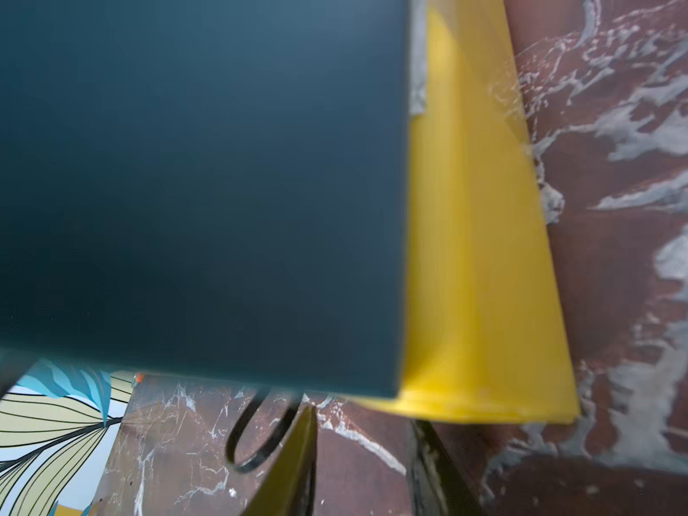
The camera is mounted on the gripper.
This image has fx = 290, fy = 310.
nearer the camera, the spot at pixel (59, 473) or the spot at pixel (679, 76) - the spot at pixel (679, 76)
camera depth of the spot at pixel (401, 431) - 0.116 m
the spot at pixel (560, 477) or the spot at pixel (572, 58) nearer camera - the spot at pixel (560, 477)
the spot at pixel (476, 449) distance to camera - 0.093 m
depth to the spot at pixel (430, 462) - 0.069 m
